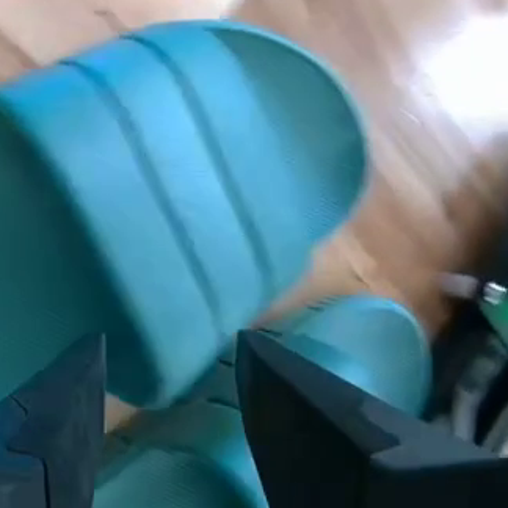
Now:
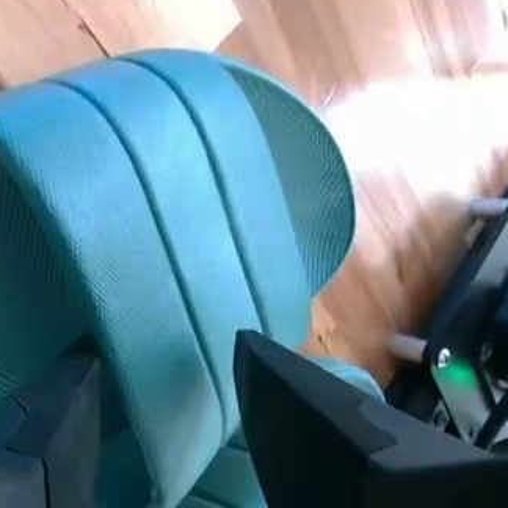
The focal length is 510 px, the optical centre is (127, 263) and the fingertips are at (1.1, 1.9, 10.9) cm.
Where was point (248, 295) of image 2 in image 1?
[245, 242]
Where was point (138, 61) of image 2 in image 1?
[139, 39]
